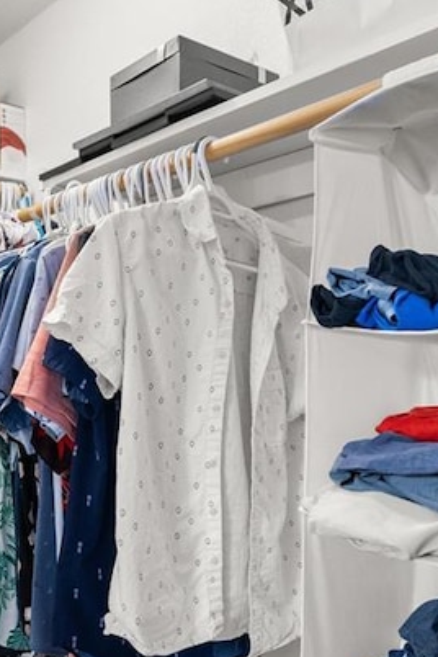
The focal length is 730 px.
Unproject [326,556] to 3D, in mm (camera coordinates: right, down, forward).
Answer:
(162, 355, 1122)

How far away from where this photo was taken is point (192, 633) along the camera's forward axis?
123 cm

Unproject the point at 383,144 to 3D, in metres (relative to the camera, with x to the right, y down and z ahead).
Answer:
(0.26, -0.29, 1.24)

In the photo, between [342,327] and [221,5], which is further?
[221,5]

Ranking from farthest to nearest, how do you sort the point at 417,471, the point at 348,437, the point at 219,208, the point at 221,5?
the point at 221,5 → the point at 219,208 → the point at 348,437 → the point at 417,471

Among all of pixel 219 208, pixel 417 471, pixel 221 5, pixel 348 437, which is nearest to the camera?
pixel 417 471

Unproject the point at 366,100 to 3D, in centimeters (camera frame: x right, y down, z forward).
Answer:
(20, -32, 109)

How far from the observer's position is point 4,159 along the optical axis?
2469 millimetres

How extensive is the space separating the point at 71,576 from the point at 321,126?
0.85 m

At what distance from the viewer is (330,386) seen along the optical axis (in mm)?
1152

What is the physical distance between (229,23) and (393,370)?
1.08 metres

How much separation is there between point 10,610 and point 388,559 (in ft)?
2.58

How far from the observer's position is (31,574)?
4.64ft

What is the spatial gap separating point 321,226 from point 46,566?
0.78 metres

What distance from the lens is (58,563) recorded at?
1273 millimetres

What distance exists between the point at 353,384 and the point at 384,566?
0.32 m

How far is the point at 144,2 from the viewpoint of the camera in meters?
2.15

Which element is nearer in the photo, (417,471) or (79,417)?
(417,471)

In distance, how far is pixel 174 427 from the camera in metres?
1.30

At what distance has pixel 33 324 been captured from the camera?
1335 mm

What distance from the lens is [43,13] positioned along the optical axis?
2.54 metres

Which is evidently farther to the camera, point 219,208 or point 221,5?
point 221,5

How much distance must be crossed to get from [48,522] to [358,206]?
792 millimetres
